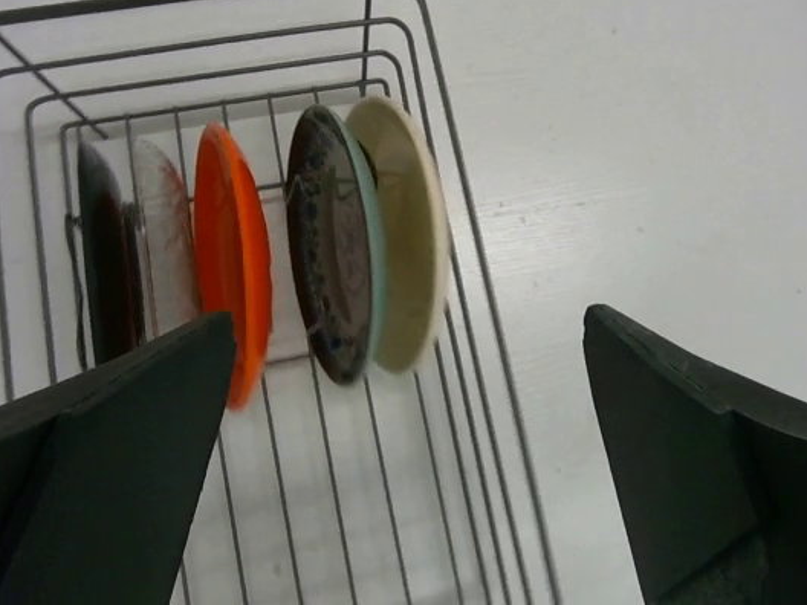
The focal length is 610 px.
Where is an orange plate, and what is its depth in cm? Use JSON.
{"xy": [231, 226], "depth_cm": 28.0}
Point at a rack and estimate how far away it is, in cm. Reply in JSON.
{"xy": [387, 489], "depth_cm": 37.7}
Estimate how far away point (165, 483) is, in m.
0.110
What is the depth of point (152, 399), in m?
0.104
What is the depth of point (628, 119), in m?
0.444
